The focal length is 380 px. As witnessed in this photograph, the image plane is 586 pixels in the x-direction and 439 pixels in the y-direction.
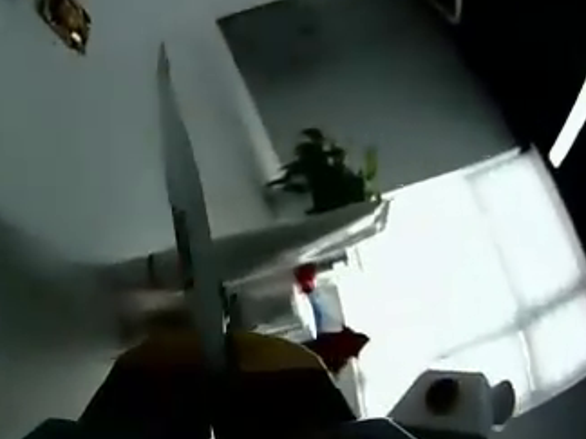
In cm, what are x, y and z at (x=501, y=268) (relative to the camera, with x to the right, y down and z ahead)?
(146.8, 38.6, 238.6)

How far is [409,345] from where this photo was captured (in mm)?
2351

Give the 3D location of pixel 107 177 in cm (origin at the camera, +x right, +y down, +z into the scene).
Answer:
(-14.2, -3.0, 26.9)

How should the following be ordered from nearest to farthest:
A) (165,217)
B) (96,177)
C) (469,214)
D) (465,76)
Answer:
(96,177), (165,217), (469,214), (465,76)

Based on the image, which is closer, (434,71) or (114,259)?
(114,259)

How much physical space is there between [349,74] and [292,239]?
10.301 ft

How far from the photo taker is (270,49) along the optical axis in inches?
129.31

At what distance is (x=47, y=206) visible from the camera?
0.191m

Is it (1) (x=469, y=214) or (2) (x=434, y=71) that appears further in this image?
(2) (x=434, y=71)

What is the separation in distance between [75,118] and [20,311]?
15.2cm

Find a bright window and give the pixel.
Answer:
(491, 284)

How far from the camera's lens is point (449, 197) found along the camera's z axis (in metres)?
2.633

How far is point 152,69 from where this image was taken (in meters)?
0.426

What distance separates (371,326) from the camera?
2.451m

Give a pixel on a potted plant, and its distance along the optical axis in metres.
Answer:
(324, 172), 1.091 metres

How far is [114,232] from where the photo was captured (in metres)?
0.264

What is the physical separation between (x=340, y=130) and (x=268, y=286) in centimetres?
282.0

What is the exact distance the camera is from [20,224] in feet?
0.541

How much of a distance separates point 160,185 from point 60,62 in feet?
0.551
